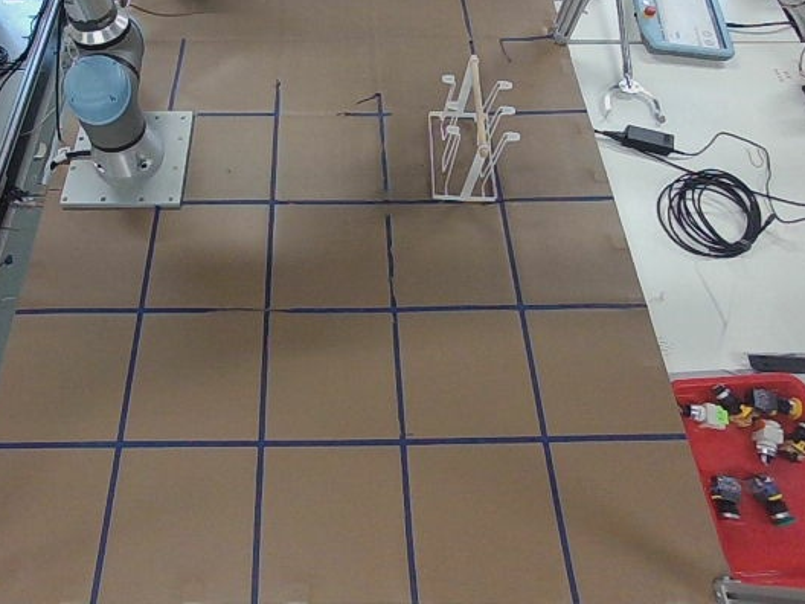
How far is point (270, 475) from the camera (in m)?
0.921
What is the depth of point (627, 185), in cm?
128.4
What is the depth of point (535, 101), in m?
1.307
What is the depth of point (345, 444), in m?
0.942
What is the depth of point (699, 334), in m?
1.106
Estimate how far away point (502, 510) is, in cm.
89.2
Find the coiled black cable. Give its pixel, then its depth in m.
(708, 212), 1.230 m
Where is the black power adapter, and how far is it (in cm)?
(639, 136), 132.9 cm
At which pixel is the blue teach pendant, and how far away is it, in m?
(676, 17), 1.518 m
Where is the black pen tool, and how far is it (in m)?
(798, 363), 1.051 m
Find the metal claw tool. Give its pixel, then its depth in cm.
(627, 86), 140.8 cm
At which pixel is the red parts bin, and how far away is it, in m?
(740, 429), 1.008 m
